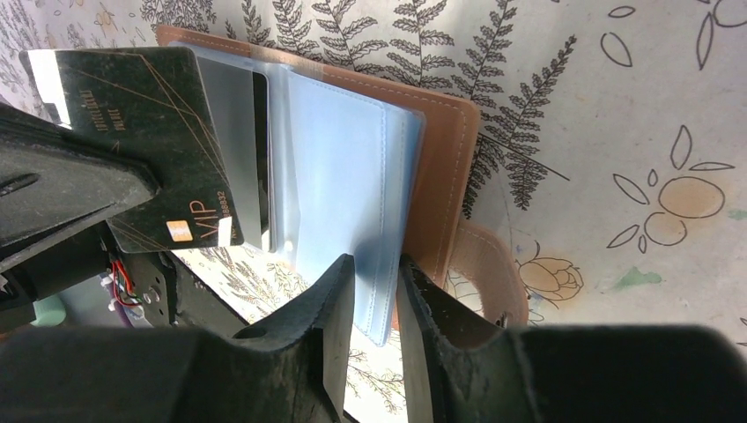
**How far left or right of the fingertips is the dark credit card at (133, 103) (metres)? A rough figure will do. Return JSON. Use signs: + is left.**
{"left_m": 0.09}

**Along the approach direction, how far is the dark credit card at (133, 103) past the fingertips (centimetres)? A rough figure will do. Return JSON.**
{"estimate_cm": 3}

